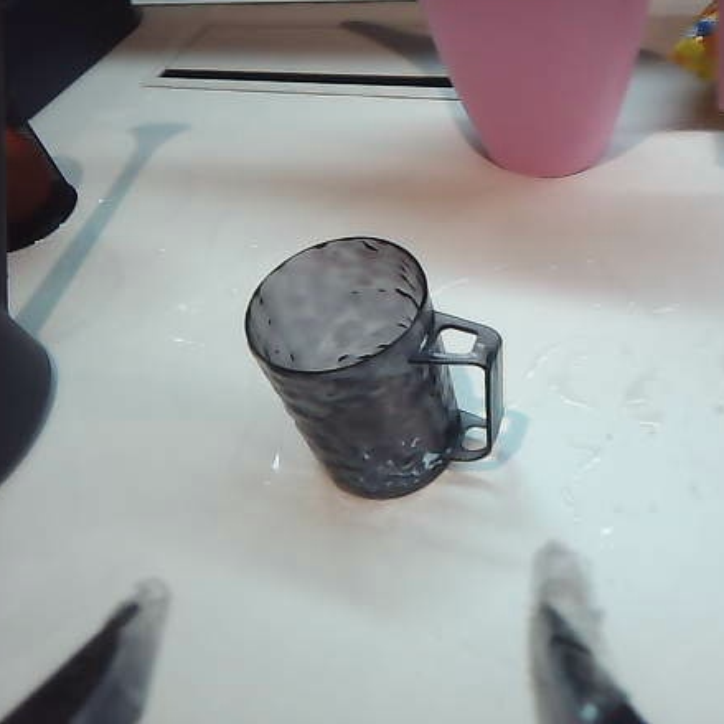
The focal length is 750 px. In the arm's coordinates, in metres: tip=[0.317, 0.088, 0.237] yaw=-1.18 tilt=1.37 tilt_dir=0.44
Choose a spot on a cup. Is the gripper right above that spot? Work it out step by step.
Cup: pixel (345, 327)
Spot straight below the gripper: below the picture
Error right in the picture ≈ -0.054 m
Error up in the picture ≈ 0.201 m
Picture right, in the arm's axes = (cos(yaw), sin(yaw)) = (cos(-1.18), sin(-1.18)) = (0.381, -0.925)
Picture up, in the arm's axes = (-sin(yaw), cos(yaw)) = (0.925, 0.381)
Move = error right × picture right + error up × picture up = -0.054 × (0.381, -0.925) + 0.201 × (0.925, 0.381) = (0.165, 0.127) m
Target = tip + move = (0.317, 0.088) + (0.165, 0.127) = (0.482, 0.215) m
Distance to move = √(0.165² + 0.127²) = 0.208 m
Lined up (within 0.02 m)? 0.208 ≥ 0.02, so no
